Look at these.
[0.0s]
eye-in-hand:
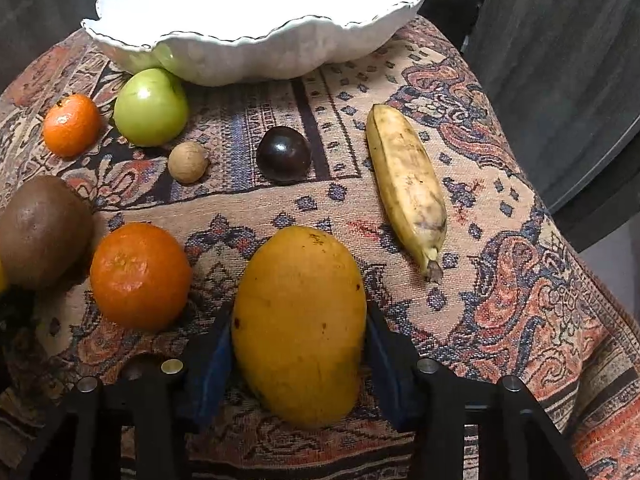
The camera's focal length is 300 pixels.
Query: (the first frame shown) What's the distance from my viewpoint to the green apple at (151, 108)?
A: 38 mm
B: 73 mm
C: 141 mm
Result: C
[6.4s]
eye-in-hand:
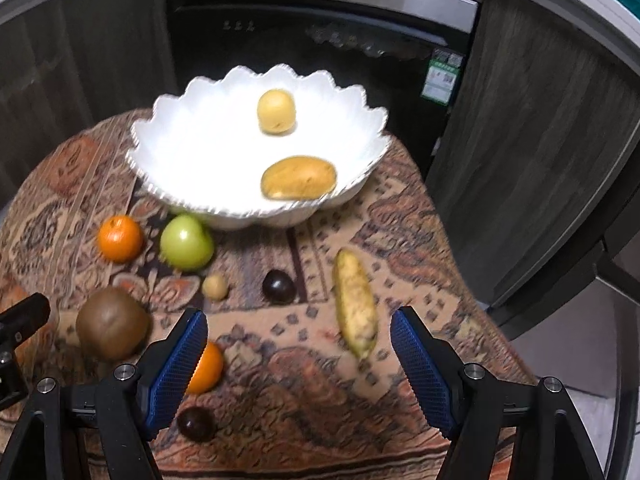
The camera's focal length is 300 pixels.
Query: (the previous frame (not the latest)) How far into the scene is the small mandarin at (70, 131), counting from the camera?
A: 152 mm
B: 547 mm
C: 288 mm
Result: A
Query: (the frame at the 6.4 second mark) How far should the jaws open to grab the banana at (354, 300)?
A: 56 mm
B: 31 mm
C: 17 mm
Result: B
